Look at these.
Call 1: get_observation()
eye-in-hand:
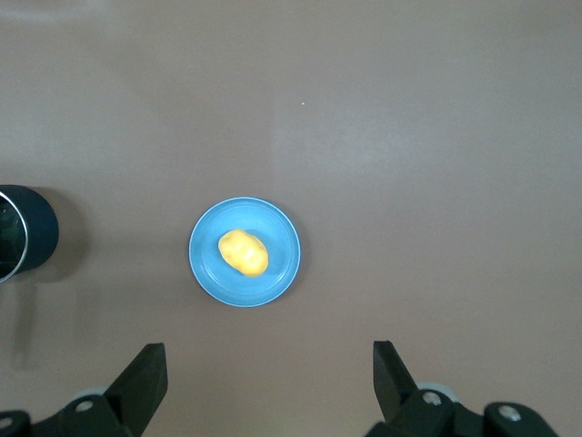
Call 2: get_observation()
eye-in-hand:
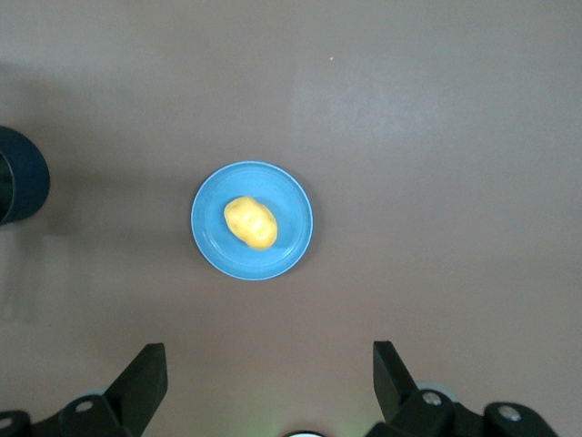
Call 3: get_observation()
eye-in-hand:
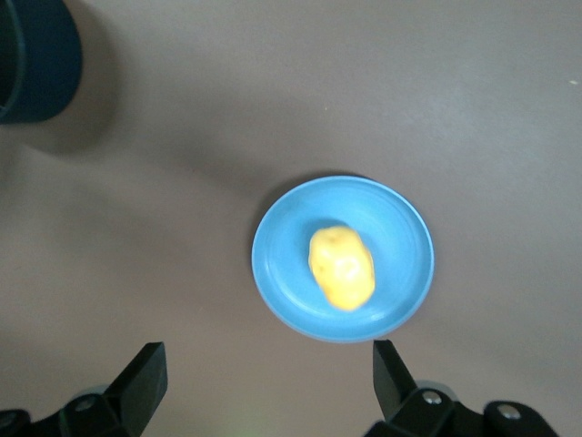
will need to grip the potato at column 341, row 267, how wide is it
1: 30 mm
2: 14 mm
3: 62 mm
3: 62 mm
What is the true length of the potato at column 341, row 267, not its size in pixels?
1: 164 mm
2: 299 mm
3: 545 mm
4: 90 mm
4: 90 mm
